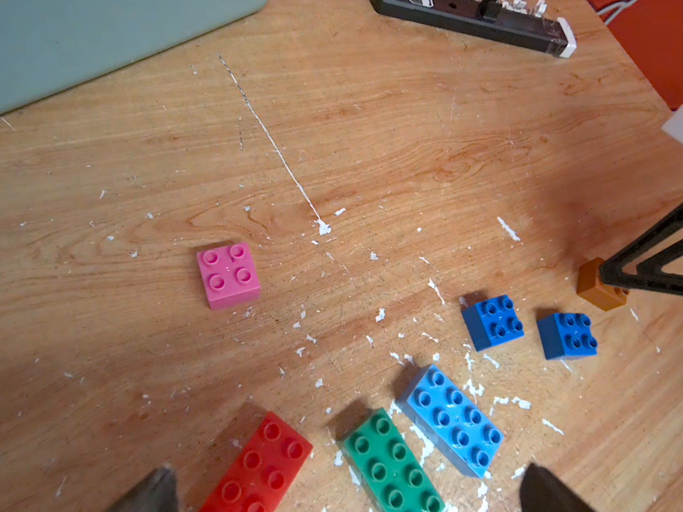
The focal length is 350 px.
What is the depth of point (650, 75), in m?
0.554
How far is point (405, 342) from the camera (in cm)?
25.4
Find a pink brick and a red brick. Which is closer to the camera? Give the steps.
Pink brick: at (229, 275), depth ≈ 21.7 cm
Red brick: at (250, 488), depth ≈ 18.1 cm
Depths: 18.1 < 21.7
Closer to the camera: red brick
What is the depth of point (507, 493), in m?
0.236
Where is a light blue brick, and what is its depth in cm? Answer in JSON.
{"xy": [453, 418], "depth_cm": 22.4}
